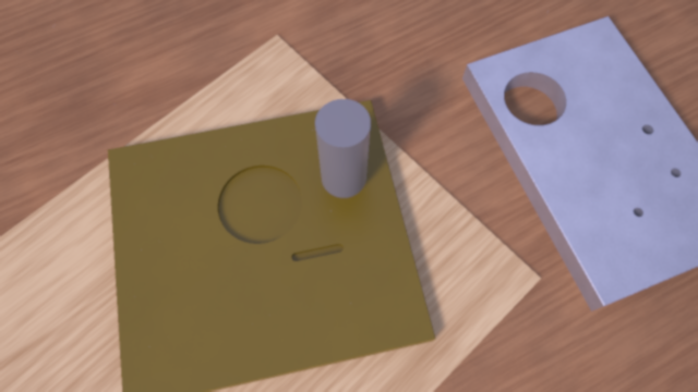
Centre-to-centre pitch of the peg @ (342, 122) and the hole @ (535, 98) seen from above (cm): 13
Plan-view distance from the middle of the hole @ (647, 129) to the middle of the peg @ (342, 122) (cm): 19
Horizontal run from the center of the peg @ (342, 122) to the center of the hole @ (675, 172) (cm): 20
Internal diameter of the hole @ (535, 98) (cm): 4
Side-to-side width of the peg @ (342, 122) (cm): 3
